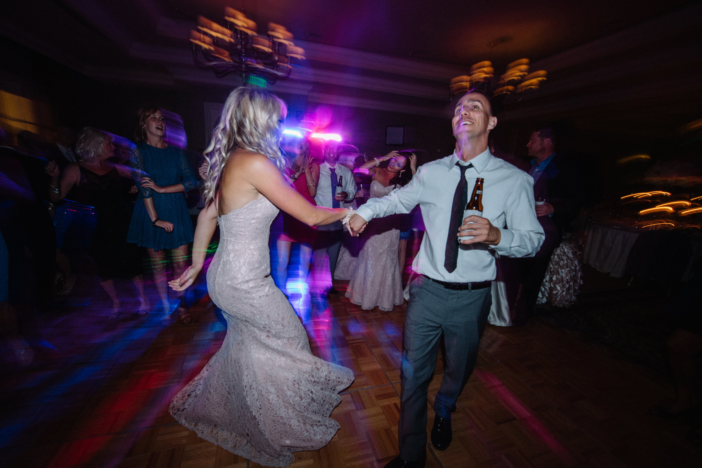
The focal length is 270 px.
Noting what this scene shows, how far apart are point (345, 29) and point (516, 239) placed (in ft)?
14.6

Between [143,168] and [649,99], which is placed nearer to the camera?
[143,168]

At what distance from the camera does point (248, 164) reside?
130 cm

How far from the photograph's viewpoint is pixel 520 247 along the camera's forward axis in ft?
4.17

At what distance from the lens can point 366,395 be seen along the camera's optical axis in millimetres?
1949

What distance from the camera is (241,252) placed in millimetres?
1411

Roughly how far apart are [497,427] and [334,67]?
5815 millimetres

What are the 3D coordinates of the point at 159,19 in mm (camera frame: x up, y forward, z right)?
(3225, 4113, -2878)

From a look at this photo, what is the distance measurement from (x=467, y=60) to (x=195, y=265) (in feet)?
18.9

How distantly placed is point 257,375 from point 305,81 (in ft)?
19.0

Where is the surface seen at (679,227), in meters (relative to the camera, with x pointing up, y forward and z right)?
(0.10, 4.12, 4.96)

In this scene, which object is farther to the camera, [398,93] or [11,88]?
[398,93]

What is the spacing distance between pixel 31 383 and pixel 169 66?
5.31 m

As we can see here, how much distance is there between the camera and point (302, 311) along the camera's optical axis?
2959 mm

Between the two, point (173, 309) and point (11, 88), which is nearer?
point (173, 309)

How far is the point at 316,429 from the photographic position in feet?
5.17

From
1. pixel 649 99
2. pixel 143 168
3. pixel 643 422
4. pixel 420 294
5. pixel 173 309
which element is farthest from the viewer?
pixel 649 99

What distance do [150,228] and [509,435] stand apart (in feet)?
10.7

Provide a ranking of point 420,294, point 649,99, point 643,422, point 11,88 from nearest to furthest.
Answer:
1. point 420,294
2. point 643,422
3. point 11,88
4. point 649,99

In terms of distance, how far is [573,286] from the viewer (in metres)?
3.55

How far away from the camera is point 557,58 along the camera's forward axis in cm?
470

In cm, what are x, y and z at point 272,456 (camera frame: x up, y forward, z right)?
(-119, 146, -42)

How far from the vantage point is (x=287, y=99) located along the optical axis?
6215 millimetres
